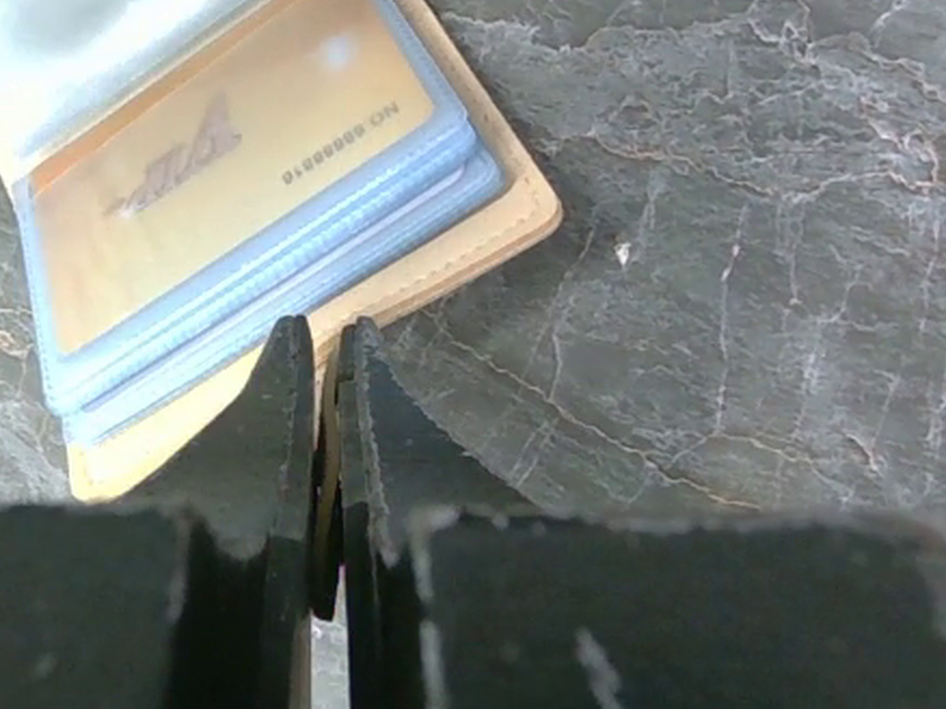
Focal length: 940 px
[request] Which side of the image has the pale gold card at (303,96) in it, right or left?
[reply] Left.
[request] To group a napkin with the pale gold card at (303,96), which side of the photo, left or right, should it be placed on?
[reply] Left.
